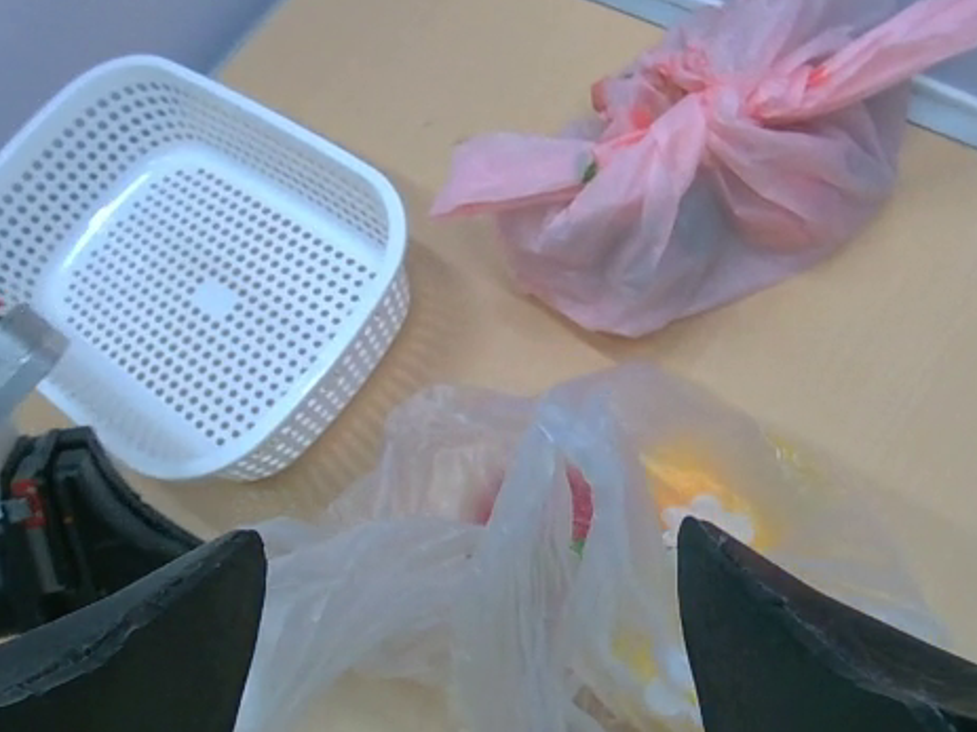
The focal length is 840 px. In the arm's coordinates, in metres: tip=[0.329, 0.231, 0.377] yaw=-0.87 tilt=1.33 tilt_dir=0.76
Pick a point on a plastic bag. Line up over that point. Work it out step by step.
Plastic bag: at (735, 155)
Where the gripper would land: (630, 730)
Error right in the image ≈ 0.088 m
Error up in the image ≈ 0.284 m
Image right, in the arm's axes = (cos(yaw), sin(yaw)) = (cos(-0.87), sin(-0.87)) = (0.645, -0.764)
Image up, in the arm's axes = (-sin(yaw), cos(yaw)) = (0.764, 0.645)
Move = error right * image right + error up * image up = 0.088 * (0.645, -0.764) + 0.284 * (0.764, 0.645) = (0.274, 0.116) m
Goal = tip + move = (0.329, 0.231) + (0.274, 0.116) = (0.603, 0.347) m
Length of the move = sqrt(0.274^2 + 0.116^2) = 0.298 m
Already lined up (within 0.02 m)? 0.298 >= 0.02, so no
